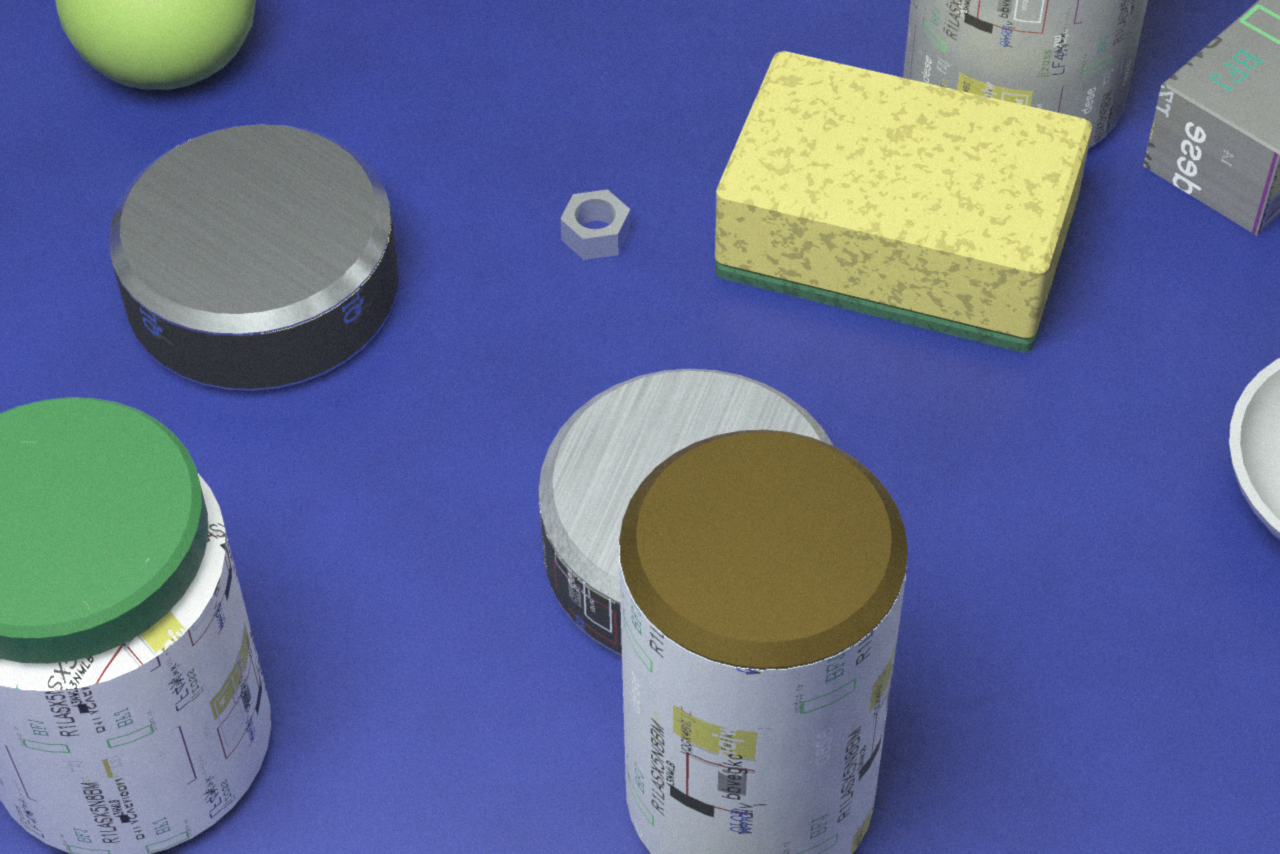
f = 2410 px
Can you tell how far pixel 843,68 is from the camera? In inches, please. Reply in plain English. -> It's about 29.7 in away.
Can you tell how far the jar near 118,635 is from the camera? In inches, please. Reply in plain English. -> It's about 21.9 in away.
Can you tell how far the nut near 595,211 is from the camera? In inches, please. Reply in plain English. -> It's about 30.2 in away.
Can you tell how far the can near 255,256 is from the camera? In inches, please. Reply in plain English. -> It's about 28.2 in away.
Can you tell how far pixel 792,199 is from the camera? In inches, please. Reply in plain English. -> It's about 28.4 in away.
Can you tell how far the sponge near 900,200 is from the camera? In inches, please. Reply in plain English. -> It's about 28.4 in away.
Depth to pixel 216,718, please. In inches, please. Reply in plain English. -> I'd say 23.8 in.
